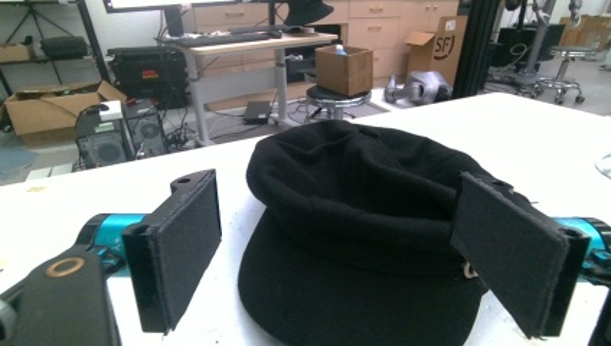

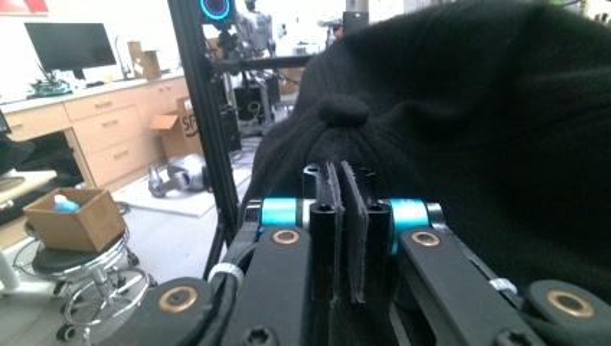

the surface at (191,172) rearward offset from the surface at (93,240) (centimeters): 129
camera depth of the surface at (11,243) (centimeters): 205
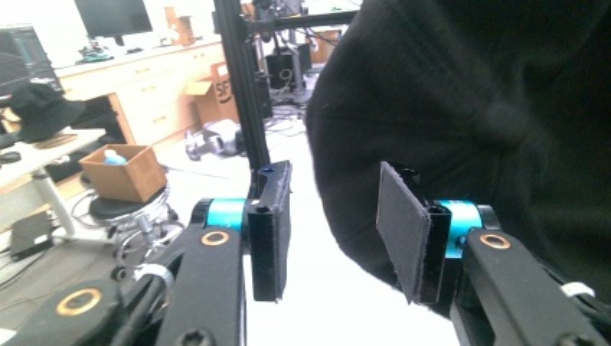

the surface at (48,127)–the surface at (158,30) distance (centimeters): 232
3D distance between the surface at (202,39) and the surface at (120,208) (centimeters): 264
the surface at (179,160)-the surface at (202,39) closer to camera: surface at (179,160)
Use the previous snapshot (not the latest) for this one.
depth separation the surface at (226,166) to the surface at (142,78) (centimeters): 165
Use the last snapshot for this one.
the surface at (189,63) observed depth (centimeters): 315
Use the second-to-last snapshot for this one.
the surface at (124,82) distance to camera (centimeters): 290
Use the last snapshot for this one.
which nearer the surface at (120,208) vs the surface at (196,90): surface at (120,208)
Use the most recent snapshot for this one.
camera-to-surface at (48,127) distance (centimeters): 129
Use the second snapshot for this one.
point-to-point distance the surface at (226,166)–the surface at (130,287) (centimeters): 72
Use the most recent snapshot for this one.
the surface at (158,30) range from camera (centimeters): 318
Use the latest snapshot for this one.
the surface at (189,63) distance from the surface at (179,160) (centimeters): 111
